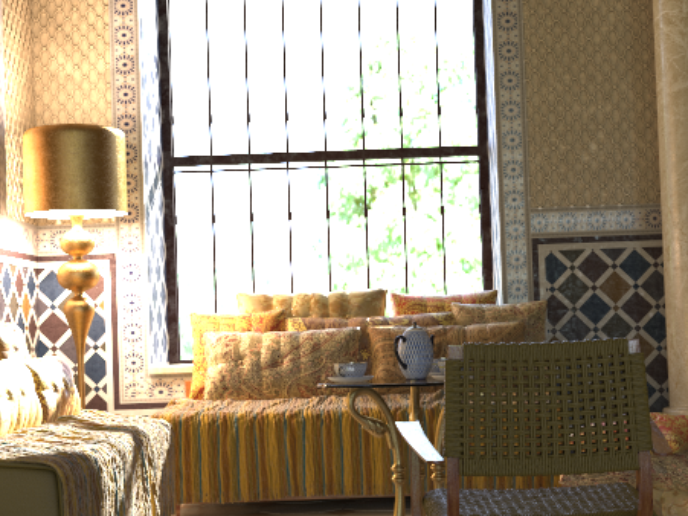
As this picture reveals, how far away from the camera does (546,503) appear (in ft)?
15.1

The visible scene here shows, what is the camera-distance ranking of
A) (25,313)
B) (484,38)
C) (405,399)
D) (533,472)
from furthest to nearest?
(484,38)
(25,313)
(405,399)
(533,472)

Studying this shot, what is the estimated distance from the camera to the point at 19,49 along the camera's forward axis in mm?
10475

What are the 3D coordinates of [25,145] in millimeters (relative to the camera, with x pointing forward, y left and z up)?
(9851, 2299, 807)

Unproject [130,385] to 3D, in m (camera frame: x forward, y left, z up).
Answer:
(10.70, 1.68, -1.01)

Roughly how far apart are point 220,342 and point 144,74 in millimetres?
2447

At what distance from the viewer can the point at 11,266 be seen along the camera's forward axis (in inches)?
396

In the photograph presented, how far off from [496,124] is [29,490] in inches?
225

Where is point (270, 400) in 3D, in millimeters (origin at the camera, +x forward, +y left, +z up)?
(9783, 529, -1035)

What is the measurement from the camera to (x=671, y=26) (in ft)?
32.3

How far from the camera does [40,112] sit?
1086cm

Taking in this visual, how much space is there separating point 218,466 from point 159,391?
5.09 feet

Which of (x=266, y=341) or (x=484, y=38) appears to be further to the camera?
(x=484, y=38)

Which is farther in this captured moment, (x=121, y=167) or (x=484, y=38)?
(x=484, y=38)

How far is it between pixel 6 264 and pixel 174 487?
7.40 ft

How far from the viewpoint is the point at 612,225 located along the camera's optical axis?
10.6 meters

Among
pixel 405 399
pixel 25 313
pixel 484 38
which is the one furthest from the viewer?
pixel 484 38

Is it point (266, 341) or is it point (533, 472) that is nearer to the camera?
point (533, 472)

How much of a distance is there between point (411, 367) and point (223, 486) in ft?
8.03

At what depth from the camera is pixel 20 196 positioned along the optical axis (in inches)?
408

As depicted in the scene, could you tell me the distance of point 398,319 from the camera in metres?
10.2

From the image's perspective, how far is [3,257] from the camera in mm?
9846

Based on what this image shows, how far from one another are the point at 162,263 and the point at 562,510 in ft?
24.5
